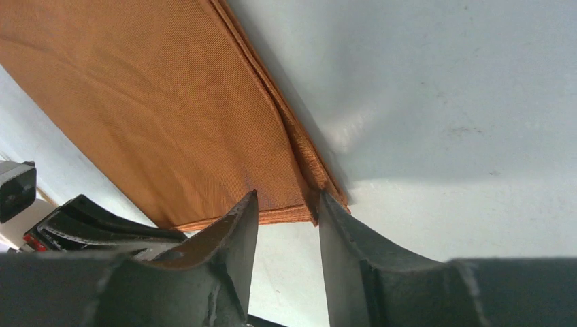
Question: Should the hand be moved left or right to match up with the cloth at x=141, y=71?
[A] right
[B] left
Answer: [B] left

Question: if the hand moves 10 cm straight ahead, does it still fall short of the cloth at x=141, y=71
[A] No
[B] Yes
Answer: [A] No

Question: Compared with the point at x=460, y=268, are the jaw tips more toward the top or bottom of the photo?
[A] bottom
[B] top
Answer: [B] top

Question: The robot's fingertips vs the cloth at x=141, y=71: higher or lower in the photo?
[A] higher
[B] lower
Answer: [B] lower

